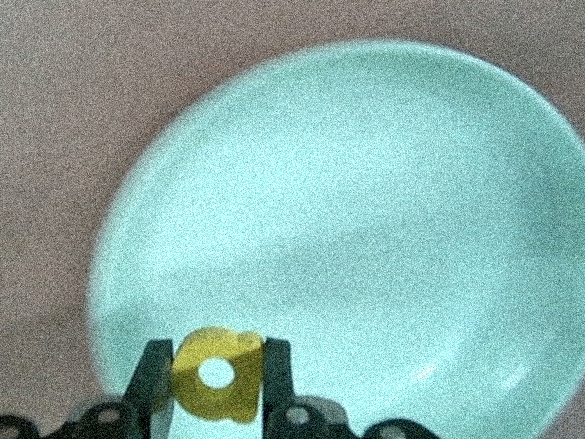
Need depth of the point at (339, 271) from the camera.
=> 231 mm
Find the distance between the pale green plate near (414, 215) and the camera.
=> 227 mm
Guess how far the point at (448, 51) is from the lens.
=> 182 mm
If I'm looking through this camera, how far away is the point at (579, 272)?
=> 235 mm
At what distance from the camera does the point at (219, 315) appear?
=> 227 mm
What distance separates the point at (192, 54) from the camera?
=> 196 mm
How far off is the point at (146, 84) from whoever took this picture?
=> 197 mm
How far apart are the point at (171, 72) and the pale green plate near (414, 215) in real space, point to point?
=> 110 mm
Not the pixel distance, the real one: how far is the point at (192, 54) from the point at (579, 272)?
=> 176 mm
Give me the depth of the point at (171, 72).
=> 197 mm
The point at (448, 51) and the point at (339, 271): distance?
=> 96 mm
